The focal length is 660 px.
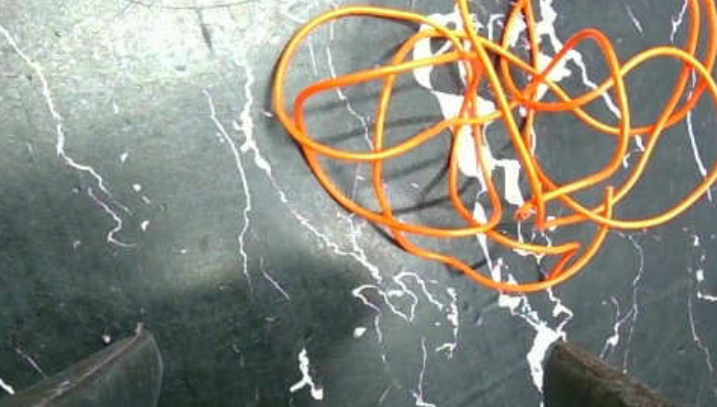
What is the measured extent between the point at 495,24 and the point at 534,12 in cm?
1.4

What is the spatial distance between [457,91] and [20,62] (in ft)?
0.368

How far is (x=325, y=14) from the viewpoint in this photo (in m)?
0.174

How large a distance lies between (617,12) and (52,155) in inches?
6.71

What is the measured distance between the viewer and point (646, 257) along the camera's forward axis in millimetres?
226

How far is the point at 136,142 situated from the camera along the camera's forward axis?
158mm

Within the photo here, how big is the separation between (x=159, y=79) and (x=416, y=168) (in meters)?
0.073

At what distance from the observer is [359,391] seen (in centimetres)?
18.6

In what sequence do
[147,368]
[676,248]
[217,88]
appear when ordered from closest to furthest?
[147,368], [217,88], [676,248]

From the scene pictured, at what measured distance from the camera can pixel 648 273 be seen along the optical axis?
228 mm

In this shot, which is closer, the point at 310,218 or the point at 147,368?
the point at 147,368

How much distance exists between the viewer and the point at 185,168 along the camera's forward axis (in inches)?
6.40

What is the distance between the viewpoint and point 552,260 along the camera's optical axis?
210 mm

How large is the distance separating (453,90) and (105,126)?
0.094 meters

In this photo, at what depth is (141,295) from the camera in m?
0.160

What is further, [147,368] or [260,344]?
[260,344]

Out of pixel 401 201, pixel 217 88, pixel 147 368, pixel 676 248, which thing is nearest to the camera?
pixel 147 368

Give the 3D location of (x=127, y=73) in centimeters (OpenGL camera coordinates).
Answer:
(-5.4, 3.0, -15.6)

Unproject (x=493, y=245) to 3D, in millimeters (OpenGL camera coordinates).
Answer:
(41, -13, -200)

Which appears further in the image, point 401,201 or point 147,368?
point 401,201

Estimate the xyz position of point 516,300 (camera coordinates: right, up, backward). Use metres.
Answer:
(0.050, -0.031, -0.206)

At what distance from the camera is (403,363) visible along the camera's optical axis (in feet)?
0.626

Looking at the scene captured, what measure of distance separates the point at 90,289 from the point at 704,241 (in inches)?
8.17
